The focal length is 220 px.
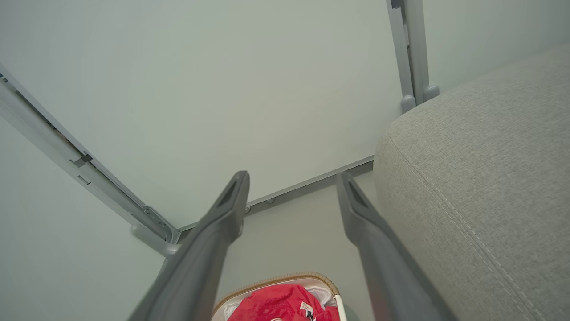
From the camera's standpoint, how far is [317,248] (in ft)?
2.100

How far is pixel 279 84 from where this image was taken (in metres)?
0.602

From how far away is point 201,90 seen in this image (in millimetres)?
602

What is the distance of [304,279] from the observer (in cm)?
43.5

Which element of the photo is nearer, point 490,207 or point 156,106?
point 490,207

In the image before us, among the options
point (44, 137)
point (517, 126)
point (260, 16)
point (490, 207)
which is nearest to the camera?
point (490, 207)

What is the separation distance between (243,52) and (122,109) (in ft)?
1.283

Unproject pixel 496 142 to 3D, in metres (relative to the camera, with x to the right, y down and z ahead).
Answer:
(0.239, -0.020, 0.237)

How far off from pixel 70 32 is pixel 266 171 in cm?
63.3

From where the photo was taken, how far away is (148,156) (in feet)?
2.318

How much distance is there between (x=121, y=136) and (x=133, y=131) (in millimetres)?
47

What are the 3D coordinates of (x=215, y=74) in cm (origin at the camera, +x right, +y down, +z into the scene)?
(-18.5, -22.9, 58.2)

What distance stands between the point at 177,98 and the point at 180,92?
20 millimetres

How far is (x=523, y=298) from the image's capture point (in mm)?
156

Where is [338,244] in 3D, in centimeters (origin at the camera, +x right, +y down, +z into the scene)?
(15.4, 24.1, 61.9)

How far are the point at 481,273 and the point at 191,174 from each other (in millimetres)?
752

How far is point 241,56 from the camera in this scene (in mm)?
562

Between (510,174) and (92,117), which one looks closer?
(510,174)

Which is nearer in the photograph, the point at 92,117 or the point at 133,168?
the point at 92,117

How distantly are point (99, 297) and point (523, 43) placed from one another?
1312mm

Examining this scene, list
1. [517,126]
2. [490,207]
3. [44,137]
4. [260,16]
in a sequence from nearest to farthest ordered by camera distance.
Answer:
[490,207], [517,126], [260,16], [44,137]

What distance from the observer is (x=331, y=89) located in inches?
24.19

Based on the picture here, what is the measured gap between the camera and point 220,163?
730mm
